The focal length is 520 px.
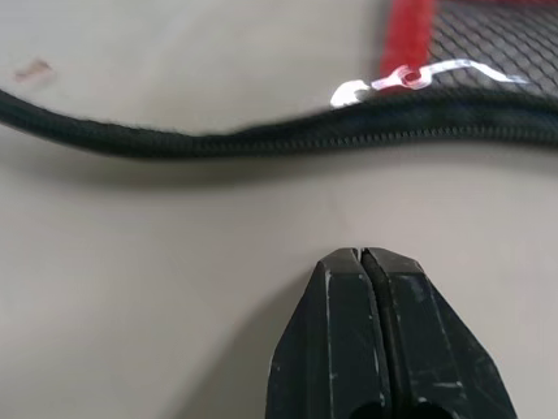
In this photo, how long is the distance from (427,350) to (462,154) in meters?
0.064

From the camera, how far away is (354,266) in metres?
0.081

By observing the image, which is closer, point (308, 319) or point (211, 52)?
point (308, 319)

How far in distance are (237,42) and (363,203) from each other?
6.2 cm

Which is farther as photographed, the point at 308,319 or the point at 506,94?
the point at 506,94

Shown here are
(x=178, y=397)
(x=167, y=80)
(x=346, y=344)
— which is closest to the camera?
(x=346, y=344)

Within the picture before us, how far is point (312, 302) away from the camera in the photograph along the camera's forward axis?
74mm

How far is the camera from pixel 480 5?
13.5 centimetres

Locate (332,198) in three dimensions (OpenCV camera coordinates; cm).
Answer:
(1.2, -0.2, 11.1)

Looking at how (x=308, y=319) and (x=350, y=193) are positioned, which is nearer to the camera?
(x=308, y=319)

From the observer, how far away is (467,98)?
11.5 cm

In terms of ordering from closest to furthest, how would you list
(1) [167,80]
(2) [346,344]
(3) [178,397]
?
(2) [346,344], (3) [178,397], (1) [167,80]

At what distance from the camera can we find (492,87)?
0.387ft

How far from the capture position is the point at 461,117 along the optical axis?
115 millimetres

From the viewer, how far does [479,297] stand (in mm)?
103

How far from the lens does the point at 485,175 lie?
114 millimetres

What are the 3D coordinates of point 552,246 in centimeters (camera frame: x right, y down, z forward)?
(5.9, 0.8, 10.6)

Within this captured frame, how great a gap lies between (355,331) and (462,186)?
0.194ft

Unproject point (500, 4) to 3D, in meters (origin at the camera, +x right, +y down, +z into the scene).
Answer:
(0.060, -0.056, 0.136)

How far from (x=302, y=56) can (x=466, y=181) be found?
0.053m

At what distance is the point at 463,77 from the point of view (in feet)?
0.392
